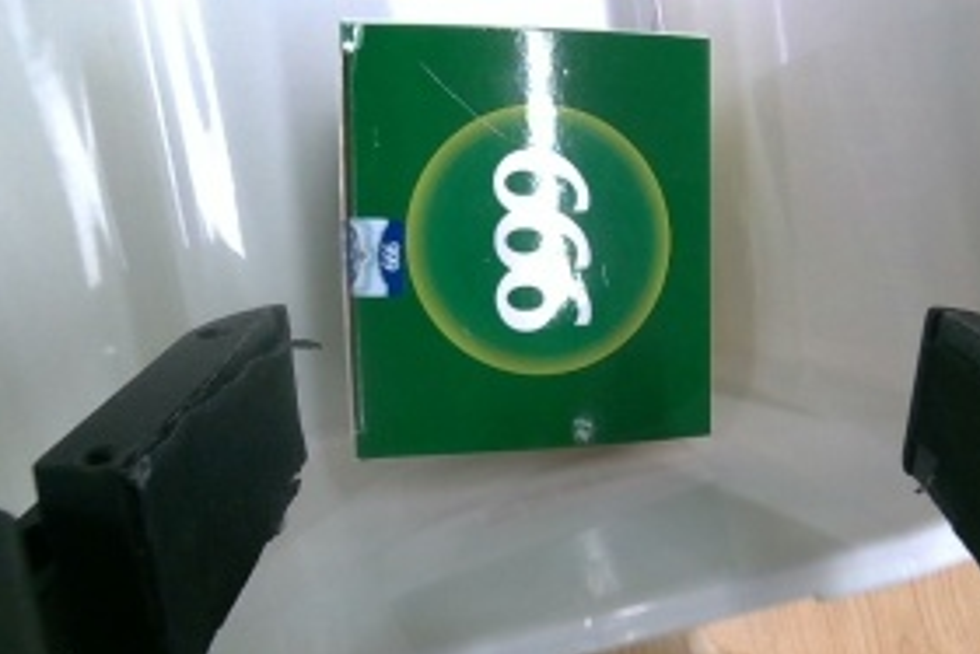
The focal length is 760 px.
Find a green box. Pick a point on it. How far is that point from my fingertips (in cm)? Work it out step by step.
Where the fingertips would meet: at (601, 348), depth ≈ 11.2 cm
Green box: at (523, 134), depth ≈ 14.9 cm
Forward = object depth - fingertip depth = 14.9 - 11.2 = 3.7 cm
Right of the fingertips ≈ -1.2 cm
Down from the fingertips ≈ -4.0 cm
Straight-line distance = sqrt(forward^2 + right^2 + down^2) = sqrt(3.7^2 + (-1.2)^2 + (-4.0)^2) = 5.6 cm
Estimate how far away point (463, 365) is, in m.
0.15
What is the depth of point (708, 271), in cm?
15.9
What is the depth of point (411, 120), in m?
0.14
